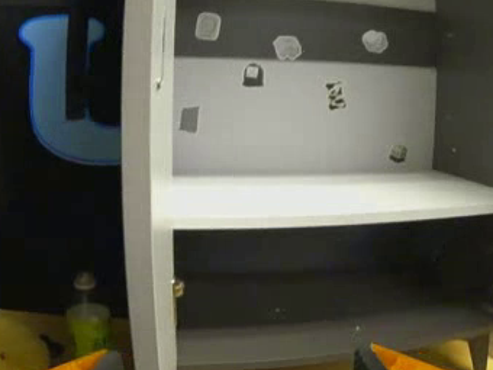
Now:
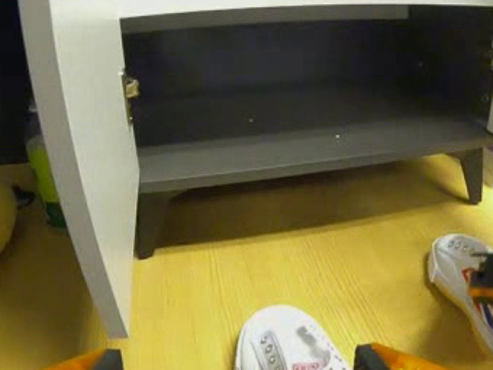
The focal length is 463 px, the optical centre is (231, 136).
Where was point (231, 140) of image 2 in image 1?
[258, 327]
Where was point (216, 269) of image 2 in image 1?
out of view
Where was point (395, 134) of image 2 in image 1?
[410, 323]
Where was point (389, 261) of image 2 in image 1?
out of view
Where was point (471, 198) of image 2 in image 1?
out of view
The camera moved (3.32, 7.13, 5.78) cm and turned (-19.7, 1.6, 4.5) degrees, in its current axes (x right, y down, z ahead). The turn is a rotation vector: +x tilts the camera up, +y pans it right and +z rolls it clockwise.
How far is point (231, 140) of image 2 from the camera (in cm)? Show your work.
Same point in image 1: (258, 327)
Lens distortion: too large to triangulate
Depth ≈ 56.8 cm
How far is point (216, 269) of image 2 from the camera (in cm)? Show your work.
Same point in image 1: out of view, so can't triangulate
Depth ≈ 50.7 cm
